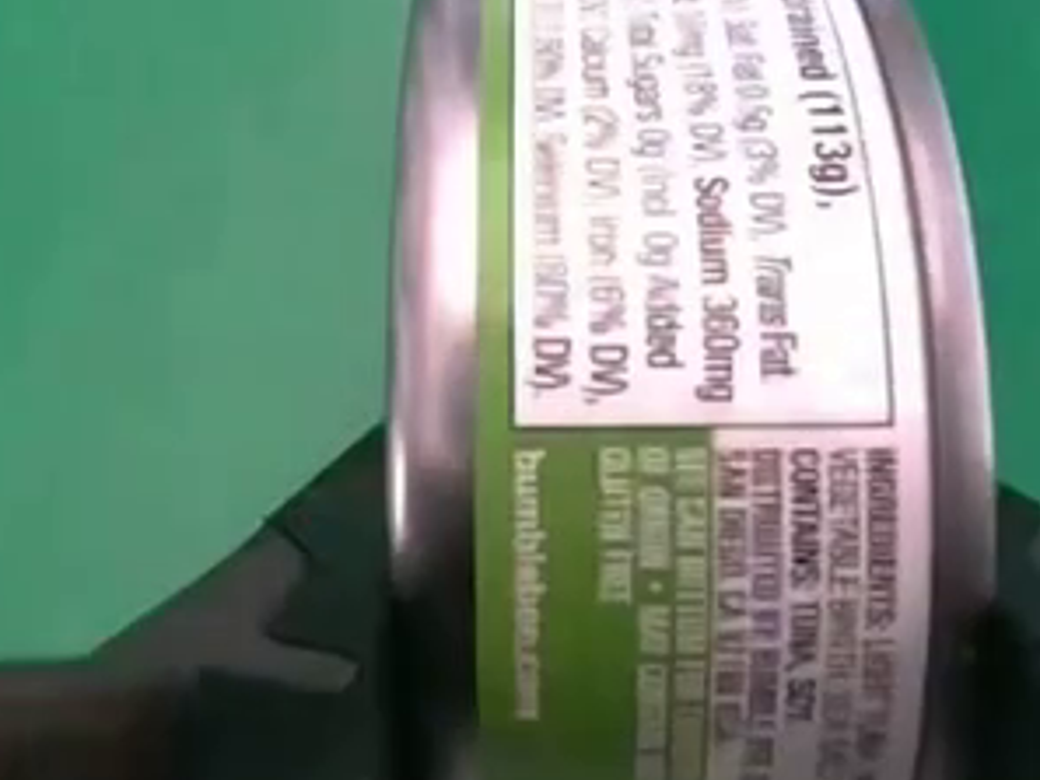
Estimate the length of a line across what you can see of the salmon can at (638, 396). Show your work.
Physical size ≈ 3.1 cm
Endpoints: (390, 396), (985, 396)
Apparent size = 985 - 390 = 595 px
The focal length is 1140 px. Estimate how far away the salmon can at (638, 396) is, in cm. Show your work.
Distance from the camera = focal length * physical size / apparent size = 1140 * 3.1 / 595 = 5.9 cm
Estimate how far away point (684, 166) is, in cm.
6.4
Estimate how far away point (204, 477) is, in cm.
13.1
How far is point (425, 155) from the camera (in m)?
0.07
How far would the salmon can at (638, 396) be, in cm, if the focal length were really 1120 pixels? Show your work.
Distance from the camera = focal length * physical size / apparent size = 1120 * 3.1 / 595 = 5.8 cm
